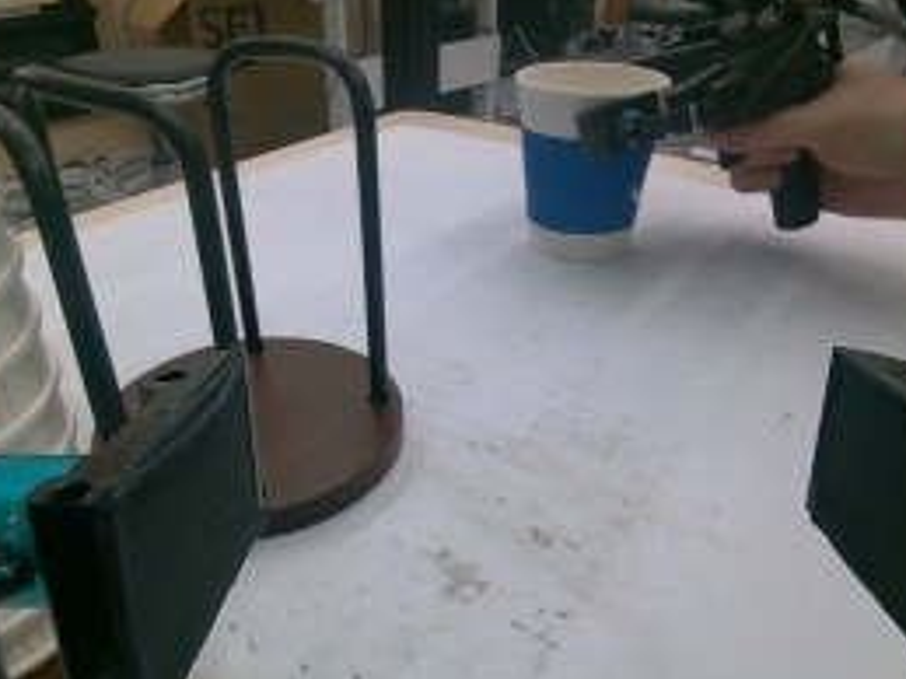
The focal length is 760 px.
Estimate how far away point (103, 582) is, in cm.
6.6
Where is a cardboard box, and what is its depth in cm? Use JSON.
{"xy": [281, 110], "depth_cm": 253.1}
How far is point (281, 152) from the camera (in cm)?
58.3
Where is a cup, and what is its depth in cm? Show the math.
Pixel: (585, 190)
Opposite edges: (526, 161), (648, 161)
Span in pixels = 648 - 526 = 122 px
Physical span ~ 6.3 cm
Depth = focal length * physical span / span in pixels = 760 * 6.3 / 122 = 39.2 cm
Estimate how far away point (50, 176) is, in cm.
15.4
